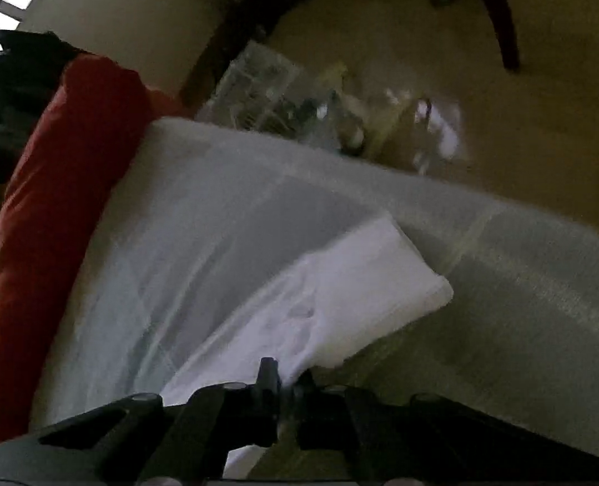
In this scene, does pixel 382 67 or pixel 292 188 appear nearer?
pixel 292 188

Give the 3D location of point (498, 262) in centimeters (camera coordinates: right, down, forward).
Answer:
(8.0, 0.7, 15.4)

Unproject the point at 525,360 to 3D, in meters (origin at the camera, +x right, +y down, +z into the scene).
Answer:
(0.082, 0.040, 0.129)

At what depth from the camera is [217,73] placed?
2.207 meters

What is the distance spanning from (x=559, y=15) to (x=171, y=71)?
2065 millimetres

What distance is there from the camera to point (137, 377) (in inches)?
11.60

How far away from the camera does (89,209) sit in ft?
1.856

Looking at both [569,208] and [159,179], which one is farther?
[569,208]

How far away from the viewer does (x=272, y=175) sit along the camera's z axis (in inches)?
11.21

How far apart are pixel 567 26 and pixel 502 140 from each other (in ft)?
1.210

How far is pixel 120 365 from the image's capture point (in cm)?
32.2

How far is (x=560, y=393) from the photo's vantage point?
0.376 ft

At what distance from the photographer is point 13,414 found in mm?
560

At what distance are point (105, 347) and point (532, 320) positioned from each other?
0.362 metres

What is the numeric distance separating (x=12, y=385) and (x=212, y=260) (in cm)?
55.8

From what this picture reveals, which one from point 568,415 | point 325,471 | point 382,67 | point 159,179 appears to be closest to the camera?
point 568,415

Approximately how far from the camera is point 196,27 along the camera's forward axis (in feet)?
7.221
